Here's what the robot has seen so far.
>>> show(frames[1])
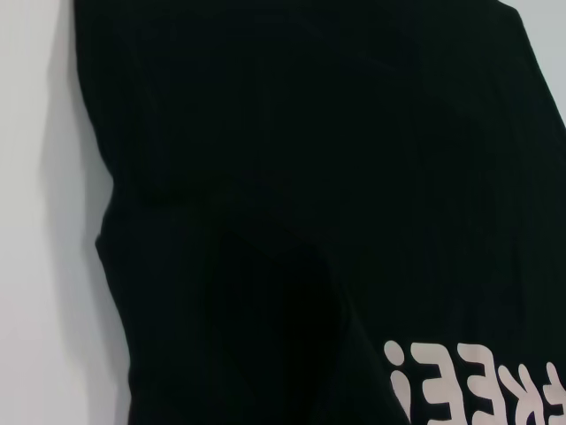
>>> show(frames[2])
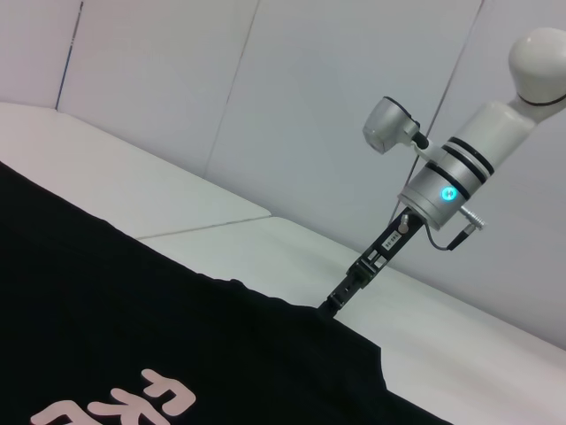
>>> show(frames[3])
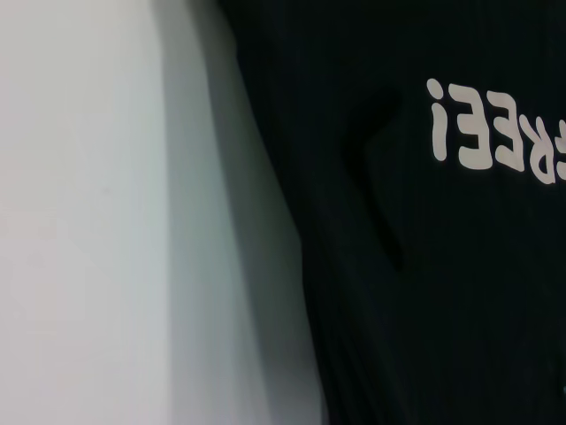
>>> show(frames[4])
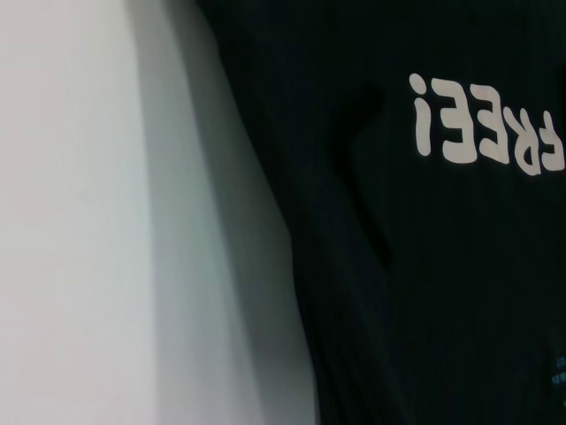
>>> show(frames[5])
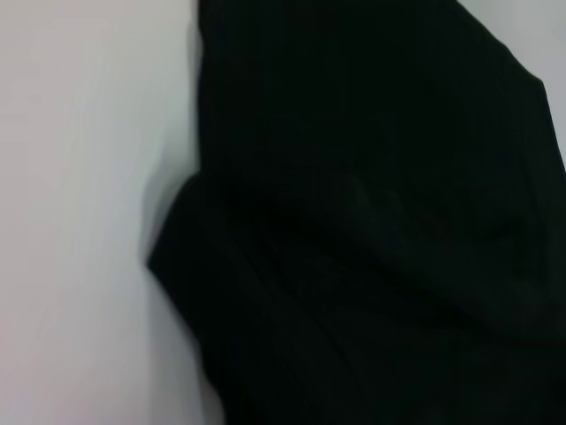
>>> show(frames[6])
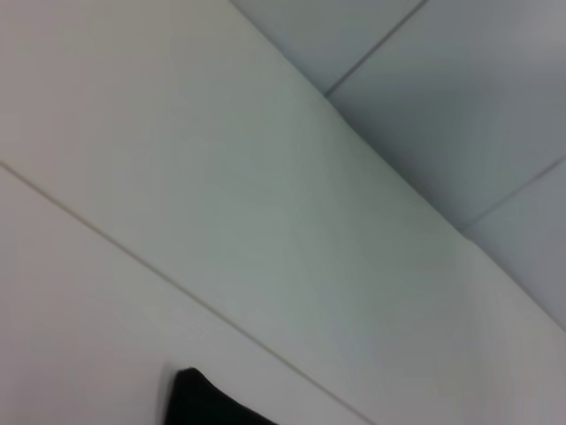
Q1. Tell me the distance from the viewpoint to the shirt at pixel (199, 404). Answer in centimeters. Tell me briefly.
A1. Depth: 27 cm.

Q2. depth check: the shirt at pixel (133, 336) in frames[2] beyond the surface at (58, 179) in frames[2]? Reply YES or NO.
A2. NO.

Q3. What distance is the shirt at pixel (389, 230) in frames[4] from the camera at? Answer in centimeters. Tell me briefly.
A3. That's 27 cm.

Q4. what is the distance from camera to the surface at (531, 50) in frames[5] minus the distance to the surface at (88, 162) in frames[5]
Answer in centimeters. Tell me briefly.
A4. 48 cm.

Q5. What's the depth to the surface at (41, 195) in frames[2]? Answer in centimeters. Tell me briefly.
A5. 64 cm from the camera.

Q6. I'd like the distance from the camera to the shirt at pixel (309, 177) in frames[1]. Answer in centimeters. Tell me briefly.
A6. Close to 31 cm.

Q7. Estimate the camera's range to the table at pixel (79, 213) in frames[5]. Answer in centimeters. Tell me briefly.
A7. 19 cm from the camera.

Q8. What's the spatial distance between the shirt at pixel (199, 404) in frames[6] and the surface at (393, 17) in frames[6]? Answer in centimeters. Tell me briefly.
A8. Straight line: 65 cm.

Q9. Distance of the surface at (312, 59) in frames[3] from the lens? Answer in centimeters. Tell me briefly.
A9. About 26 cm from the camera.

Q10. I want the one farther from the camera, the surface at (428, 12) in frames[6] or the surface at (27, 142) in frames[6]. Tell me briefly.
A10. I'd go with the surface at (428, 12) in frames[6].

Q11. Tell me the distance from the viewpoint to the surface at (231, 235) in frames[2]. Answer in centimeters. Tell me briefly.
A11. Looks like 74 cm.

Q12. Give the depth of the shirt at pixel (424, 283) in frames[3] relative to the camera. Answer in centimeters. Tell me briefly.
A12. 27 cm.

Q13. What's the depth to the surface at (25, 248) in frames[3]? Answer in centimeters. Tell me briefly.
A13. The depth is 17 cm.

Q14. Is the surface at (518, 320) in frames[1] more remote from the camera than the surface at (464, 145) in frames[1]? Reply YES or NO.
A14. NO.

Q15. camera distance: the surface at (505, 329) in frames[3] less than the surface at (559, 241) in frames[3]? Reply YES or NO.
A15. YES.

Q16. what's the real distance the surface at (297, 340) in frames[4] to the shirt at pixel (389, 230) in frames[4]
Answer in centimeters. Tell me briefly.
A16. About 8 cm.

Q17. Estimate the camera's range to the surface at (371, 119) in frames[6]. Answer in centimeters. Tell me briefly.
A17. Looks like 84 cm.

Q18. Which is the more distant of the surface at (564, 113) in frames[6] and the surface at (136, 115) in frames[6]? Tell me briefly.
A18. The surface at (564, 113) in frames[6] is further away.

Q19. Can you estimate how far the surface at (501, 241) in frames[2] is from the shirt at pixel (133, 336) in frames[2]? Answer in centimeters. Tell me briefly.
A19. It comes to 58 cm.

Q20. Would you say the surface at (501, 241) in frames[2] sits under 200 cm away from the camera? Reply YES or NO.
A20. YES.

